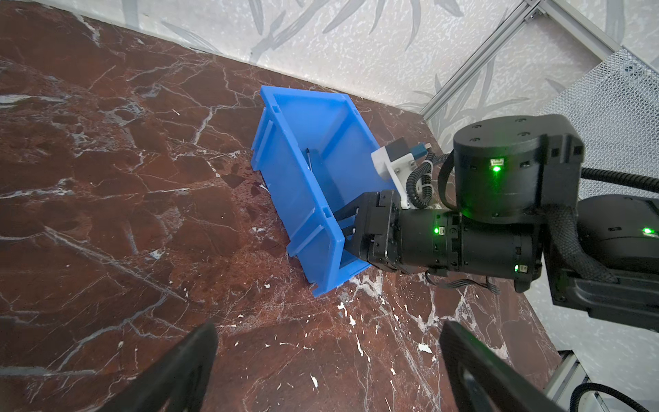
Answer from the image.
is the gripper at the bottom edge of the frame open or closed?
Open

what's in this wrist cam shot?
A black robot arm with green lights is reaching toward a blue plastic bin on a dark reddish-brown marble-patterned surface, with a pale leaf-patterned wall behind.

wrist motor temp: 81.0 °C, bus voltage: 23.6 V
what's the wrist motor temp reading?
The wrist motor temp is 81.0 °C.

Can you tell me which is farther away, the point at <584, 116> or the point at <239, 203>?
point at <584, 116>

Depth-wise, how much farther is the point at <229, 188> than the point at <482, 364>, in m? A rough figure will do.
0.25

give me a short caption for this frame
Robot arm at a blue bin

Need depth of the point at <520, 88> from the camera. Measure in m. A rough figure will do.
0.62

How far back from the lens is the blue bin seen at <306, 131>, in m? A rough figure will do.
0.38

